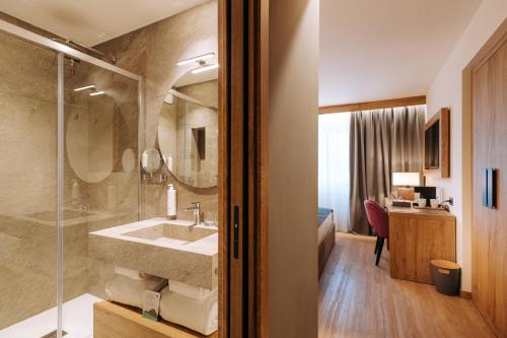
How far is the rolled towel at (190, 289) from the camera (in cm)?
142.4
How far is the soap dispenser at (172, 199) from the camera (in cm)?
201.4
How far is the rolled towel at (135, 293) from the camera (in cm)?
160.2
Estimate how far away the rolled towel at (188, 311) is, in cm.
140.5
